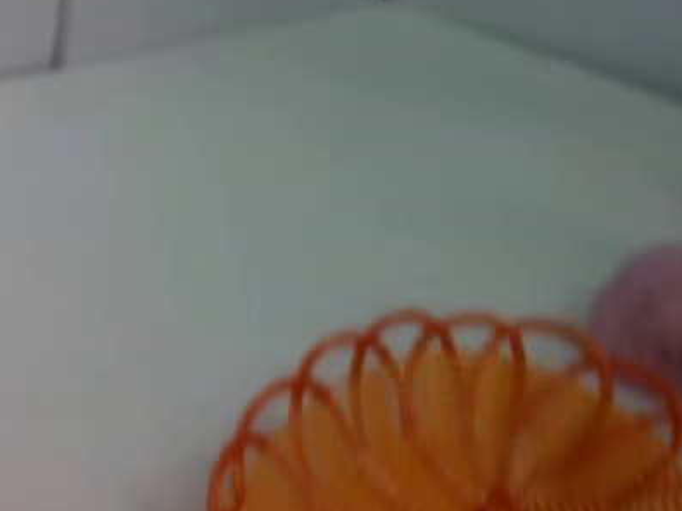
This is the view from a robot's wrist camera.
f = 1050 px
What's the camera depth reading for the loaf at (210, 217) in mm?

not in the image

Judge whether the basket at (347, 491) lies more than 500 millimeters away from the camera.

no

